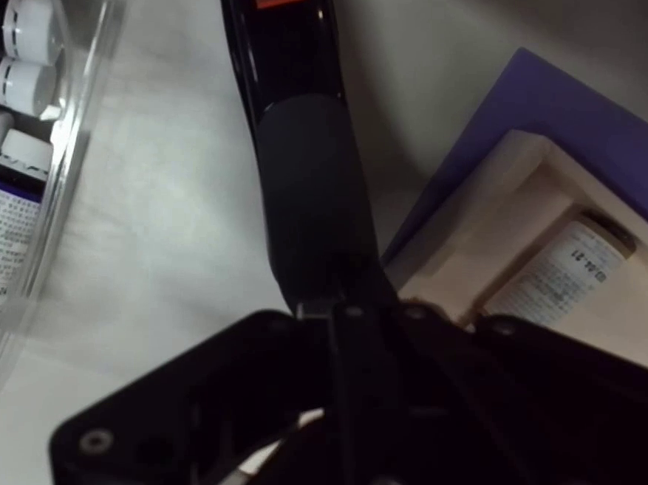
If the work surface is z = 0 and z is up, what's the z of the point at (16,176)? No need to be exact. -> Roughly 23 mm
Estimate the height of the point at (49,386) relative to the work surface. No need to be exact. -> Roughly 0 mm
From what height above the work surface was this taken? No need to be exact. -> Roughly 221 mm
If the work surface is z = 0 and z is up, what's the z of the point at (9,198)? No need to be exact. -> Roughly 29 mm
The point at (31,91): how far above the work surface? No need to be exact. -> Roughly 24 mm
